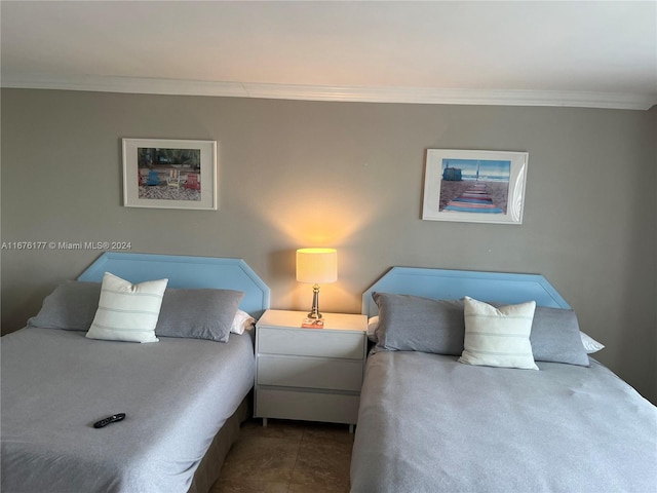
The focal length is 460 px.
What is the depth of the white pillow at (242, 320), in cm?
294.3
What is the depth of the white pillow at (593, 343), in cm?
278.9
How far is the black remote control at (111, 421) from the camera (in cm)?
172.5
